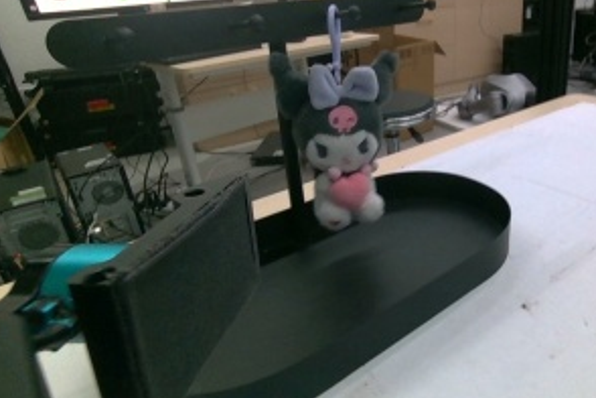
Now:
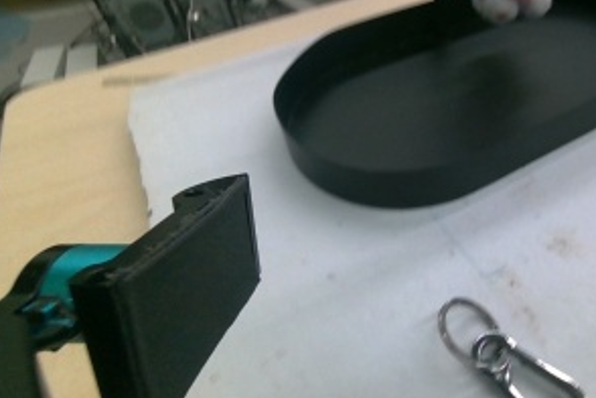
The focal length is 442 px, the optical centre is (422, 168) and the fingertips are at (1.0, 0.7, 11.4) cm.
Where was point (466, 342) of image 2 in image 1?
out of view
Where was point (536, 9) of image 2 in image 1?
[367, 214]
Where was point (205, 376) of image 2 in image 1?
out of view
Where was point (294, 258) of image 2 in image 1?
out of view
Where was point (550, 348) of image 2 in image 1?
out of view
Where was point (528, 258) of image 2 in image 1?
out of view
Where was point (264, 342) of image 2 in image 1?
out of view
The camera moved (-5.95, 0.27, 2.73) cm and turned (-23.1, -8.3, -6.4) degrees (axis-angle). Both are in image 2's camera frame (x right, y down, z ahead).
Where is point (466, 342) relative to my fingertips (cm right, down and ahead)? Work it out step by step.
Same point in image 1: out of view, so can't triangulate
Estimated depth ≈ 18.7 cm
Right of the camera = (x - centre x) * depth / focal length = (466 - 422) * 18.7 / 442 = 1.9 cm
Down from the camera = (y - centre y) * depth / focal length = (342 - 168) * 18.7 / 442 = 7.4 cm
From the fingertips = (right, down, depth) - fingertips = (1.9, 7.4, 18.7) - (1.0, 0.7, 11.4) = (0.9, 6.7, 7.3) cm
Would closing now pinch that exact spot? no
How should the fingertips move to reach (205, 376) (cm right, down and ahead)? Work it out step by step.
Same point in image 1: out of view, so can't triangulate
Estimated depth ≈ 18.0 cm
Right of the camera = (x - centre x) * depth / focal length = (205 - 422) * 18.0 / 442 = -8.8 cm
Down from the camera = (y - centre y) * depth / focal length = (376 - 168) * 18.0 / 442 = 8.5 cm
From the fingertips = (right, down, depth) - fingertips = (-8.8, 8.5, 18.0) - (1.0, 0.7, 11.4) = (-9.8, 7.8, 6.6) cm
Would closing now pinch that exact spot? no
